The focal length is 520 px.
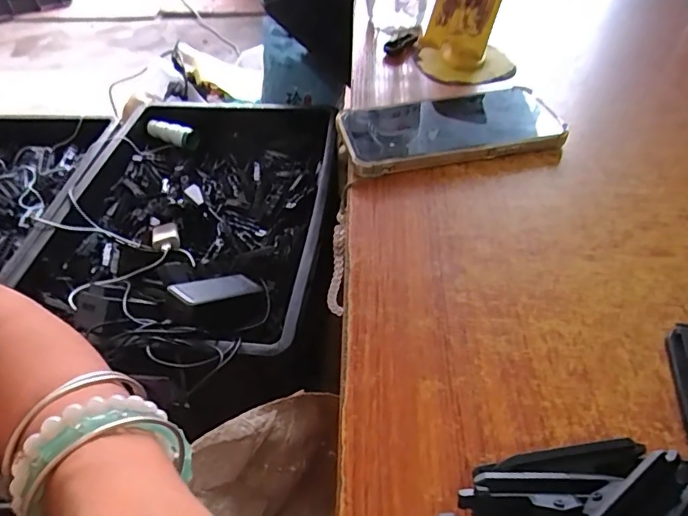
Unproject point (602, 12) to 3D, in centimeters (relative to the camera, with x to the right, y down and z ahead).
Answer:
(36.2, -34.3, 72.3)

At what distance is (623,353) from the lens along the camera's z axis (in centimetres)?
26.9

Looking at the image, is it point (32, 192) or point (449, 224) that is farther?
point (32, 192)

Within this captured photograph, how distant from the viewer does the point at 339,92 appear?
1059 millimetres

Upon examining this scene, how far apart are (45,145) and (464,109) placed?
2.989 feet

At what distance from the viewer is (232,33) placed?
204.4 centimetres

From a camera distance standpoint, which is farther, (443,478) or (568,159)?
(568,159)

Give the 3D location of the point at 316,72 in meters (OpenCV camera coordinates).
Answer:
(-0.057, -0.380, 1.063)

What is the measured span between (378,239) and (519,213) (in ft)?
0.328

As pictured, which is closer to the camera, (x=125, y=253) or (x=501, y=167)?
(x=501, y=167)

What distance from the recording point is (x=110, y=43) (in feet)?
6.955

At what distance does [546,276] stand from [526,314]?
35mm

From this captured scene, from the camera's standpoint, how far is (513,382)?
0.258 m

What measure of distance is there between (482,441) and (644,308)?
0.433ft

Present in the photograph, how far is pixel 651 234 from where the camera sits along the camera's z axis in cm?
33.2

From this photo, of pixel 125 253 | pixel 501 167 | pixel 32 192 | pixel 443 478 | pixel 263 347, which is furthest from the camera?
pixel 32 192

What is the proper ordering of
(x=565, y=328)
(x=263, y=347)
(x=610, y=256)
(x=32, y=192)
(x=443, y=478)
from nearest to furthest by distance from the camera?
(x=443, y=478)
(x=565, y=328)
(x=610, y=256)
(x=263, y=347)
(x=32, y=192)

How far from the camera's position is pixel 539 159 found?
398mm

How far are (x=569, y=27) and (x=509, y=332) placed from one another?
0.644 metres

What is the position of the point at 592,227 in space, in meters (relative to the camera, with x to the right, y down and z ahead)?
(0.160, -0.019, 0.334)

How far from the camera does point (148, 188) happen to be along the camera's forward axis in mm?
933

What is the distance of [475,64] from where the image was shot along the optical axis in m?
0.486

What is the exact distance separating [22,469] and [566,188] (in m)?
0.355
